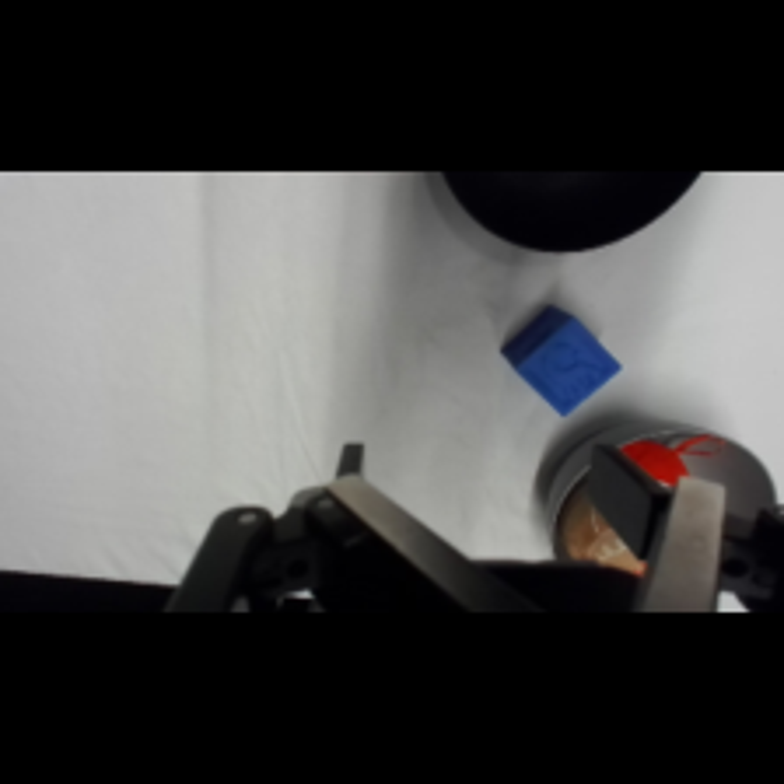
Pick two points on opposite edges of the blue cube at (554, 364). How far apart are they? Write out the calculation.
Actual size ~ 5.1 cm
Opposite edges: (533, 386), (585, 334)
Size in the image = sqrt((585 - 533)**2 + (386 - 334)**2) = 74 px
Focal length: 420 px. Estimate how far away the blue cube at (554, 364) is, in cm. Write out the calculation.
Distance = focal length * actual size / size in the image = 420 * 5.1 / 74 = 28.9 cm
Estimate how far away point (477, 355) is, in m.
0.357
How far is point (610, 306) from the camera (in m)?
0.342
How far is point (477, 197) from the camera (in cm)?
28.8
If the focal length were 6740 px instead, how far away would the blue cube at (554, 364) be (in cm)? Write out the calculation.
Distance = focal length * actual size / size in the image = 6740 * 5.1 / 74 = 464.5 cm
